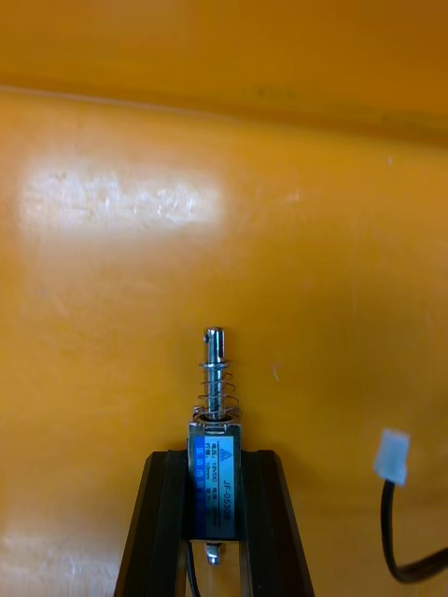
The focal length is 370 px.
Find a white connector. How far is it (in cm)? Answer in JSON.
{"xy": [392, 455], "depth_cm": 10.3}
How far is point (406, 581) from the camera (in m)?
0.103
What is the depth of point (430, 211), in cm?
10.1
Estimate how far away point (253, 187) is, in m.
0.103
